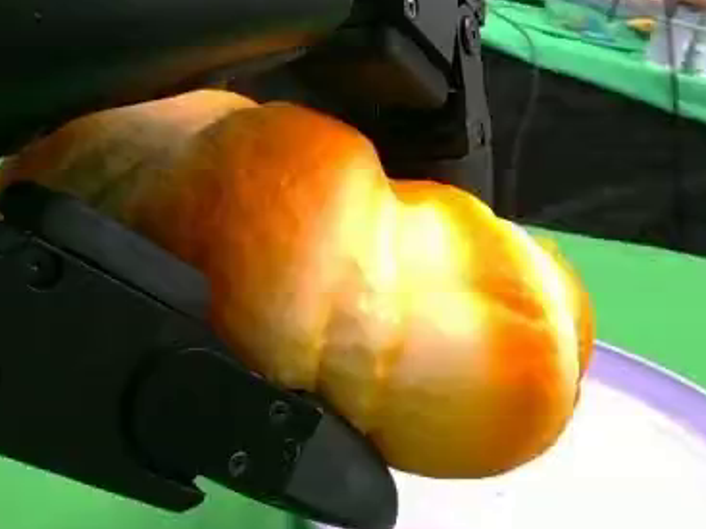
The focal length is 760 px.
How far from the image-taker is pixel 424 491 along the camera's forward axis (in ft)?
0.865

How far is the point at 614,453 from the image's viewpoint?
0.304 m

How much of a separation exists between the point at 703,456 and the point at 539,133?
68.5 cm

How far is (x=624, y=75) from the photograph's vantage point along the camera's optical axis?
90.6cm

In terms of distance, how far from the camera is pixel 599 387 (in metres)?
0.334

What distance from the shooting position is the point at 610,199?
969 mm

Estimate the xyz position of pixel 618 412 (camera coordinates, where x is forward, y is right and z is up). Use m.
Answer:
(0.324, 0.113, -0.063)

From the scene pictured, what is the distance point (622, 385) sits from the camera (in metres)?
0.333

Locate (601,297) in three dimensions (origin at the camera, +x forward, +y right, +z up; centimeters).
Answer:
(45.3, 14.9, -2.0)

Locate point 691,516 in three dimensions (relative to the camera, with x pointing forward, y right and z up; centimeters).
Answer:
(27.9, 12.5, -9.3)

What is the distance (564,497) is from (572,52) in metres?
0.737

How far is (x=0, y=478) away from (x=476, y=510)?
0.499ft

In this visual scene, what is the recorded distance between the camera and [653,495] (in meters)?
0.286

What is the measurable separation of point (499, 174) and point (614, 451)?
2.260 ft

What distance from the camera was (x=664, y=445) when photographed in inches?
12.20

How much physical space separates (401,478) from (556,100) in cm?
74.6

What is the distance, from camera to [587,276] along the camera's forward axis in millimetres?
482

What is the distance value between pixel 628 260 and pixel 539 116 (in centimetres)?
44.5
